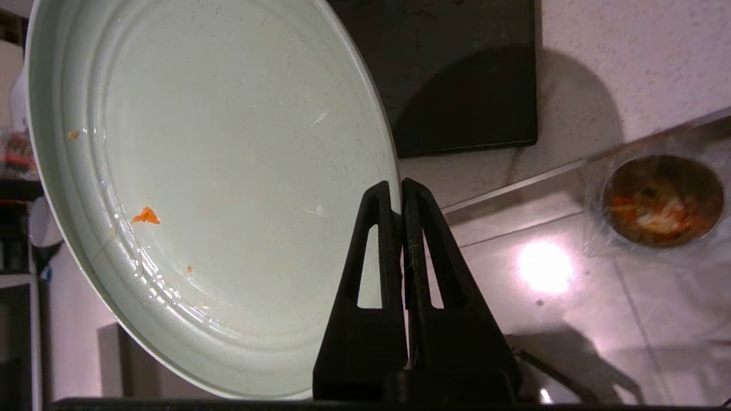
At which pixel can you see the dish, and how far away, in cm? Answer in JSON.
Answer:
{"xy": [228, 172], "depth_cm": 17.9}

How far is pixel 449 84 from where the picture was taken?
38.8 centimetres

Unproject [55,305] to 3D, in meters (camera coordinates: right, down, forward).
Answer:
(-0.731, 0.231, 0.859)

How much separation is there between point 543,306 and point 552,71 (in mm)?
941

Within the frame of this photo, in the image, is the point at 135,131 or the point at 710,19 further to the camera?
the point at 710,19

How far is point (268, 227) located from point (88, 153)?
0.108 meters

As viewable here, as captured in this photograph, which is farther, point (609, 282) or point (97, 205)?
point (609, 282)

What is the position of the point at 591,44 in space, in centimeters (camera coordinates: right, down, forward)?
(20.2, -14.6, 32.7)

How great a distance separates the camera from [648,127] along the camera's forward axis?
11.74 inches

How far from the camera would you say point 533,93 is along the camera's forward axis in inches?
13.44

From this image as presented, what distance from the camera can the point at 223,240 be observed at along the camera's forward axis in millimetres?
193

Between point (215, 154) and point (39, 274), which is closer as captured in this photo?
point (215, 154)

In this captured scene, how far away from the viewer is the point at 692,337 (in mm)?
913

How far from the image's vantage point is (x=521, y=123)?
344 millimetres

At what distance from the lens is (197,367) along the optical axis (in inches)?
7.45

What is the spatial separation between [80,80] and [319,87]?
125 millimetres

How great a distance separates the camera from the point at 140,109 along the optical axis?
182mm

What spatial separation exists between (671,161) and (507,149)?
611mm

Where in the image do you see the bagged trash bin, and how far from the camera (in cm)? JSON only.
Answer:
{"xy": [663, 200], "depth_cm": 78.0}
